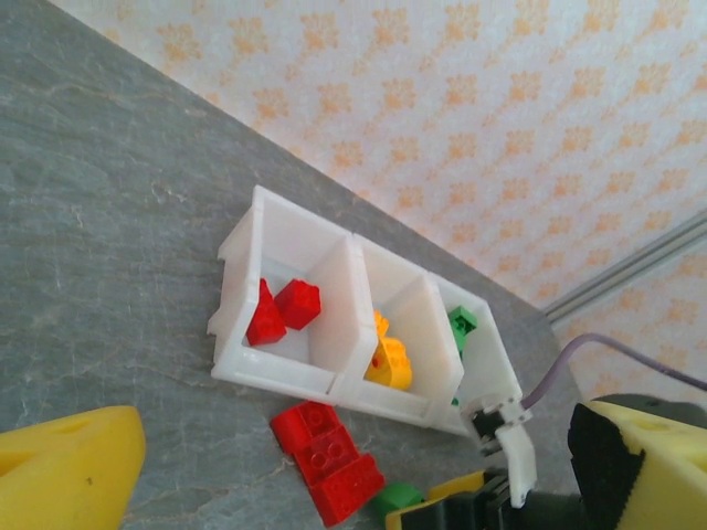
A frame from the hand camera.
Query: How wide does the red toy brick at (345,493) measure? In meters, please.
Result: 0.035m
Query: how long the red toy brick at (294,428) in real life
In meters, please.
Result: 0.055m
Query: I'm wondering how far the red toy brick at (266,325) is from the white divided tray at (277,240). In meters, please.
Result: 0.104m
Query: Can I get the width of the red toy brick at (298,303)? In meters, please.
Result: 0.045m
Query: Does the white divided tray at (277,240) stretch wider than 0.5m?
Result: no
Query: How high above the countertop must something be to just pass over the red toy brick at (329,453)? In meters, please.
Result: 0.027m
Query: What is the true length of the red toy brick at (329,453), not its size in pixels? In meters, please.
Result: 0.050m
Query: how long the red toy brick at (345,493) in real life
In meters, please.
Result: 0.059m
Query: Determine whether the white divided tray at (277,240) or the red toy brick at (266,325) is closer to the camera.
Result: the red toy brick
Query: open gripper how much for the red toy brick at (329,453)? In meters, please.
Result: 0.031m
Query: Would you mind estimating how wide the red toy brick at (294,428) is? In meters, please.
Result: 0.030m
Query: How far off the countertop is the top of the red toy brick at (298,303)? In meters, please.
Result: 0.041m
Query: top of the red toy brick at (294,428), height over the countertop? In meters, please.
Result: 0.026m
